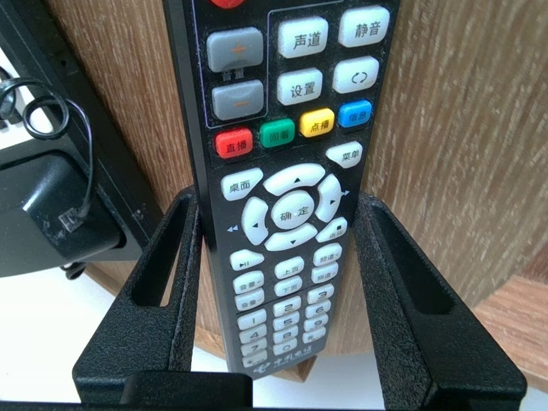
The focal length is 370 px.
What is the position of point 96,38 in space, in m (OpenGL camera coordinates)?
(-0.074, 0.070, -0.150)

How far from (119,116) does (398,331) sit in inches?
5.95

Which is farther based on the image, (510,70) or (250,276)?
(250,276)

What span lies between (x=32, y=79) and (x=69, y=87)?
0.046 feet

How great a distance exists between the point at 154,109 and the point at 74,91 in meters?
0.03

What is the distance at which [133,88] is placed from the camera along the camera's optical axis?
0.16 metres

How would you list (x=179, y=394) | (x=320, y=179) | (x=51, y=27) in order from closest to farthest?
(x=179, y=394)
(x=320, y=179)
(x=51, y=27)

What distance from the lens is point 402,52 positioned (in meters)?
0.10

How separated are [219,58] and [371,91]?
44 mm

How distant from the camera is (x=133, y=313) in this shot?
0.264ft

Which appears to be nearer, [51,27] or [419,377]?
[419,377]

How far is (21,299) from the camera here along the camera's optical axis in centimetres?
42.5

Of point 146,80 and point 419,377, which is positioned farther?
point 146,80

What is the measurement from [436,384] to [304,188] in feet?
0.21

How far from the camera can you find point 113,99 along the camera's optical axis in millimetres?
166

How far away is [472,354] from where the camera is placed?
0.244 ft

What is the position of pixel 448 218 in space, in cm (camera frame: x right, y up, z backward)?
(5.8, -0.4, -12.7)

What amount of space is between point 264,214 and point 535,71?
78 millimetres

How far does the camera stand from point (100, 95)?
0.17 meters

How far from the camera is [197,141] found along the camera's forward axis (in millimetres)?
94

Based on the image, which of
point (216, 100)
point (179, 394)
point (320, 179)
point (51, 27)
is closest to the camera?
point (179, 394)

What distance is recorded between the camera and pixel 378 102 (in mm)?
112

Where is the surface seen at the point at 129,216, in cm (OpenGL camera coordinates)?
(-6.7, -0.5, -16.7)
